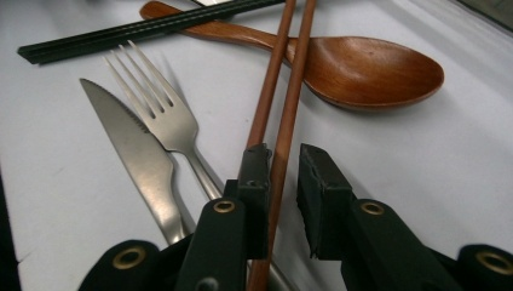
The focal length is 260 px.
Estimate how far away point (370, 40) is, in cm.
12.7
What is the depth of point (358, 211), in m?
0.064
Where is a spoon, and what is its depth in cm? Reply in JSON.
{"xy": [368, 74], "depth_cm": 12.1}
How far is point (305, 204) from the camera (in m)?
0.083
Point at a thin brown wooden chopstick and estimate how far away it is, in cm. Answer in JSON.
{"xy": [259, 273], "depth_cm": 8.3}
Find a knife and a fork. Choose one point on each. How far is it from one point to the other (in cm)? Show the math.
Knife: pixel (143, 155), depth ≈ 13.4 cm
Fork: pixel (165, 113), depth ≈ 14.3 cm
Offset in the image plane ≈ 2.4 cm
Depth offset = 14.3 − 13.4 = 0.9 cm
Total distance = √(offset in the image plane² + depth offset²) = √(2.4² + 0.9²) = 2.6 cm
